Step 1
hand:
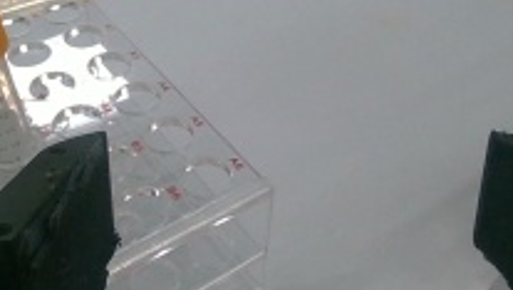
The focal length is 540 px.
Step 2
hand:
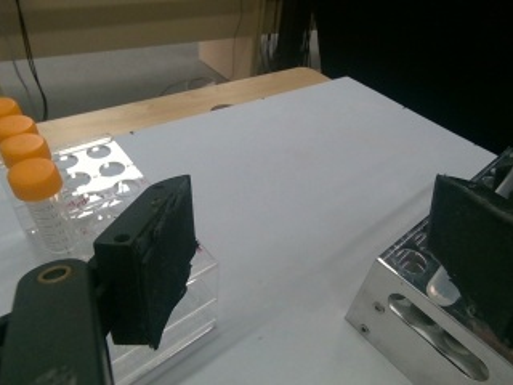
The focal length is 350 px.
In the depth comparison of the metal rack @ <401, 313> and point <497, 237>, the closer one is point <497, 237>.
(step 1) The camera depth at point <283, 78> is 33.0 centimetres.
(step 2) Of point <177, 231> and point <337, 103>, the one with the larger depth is point <337, 103>.
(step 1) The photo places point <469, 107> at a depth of 32.1 centimetres.
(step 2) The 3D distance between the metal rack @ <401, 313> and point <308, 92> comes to 41.4 centimetres.
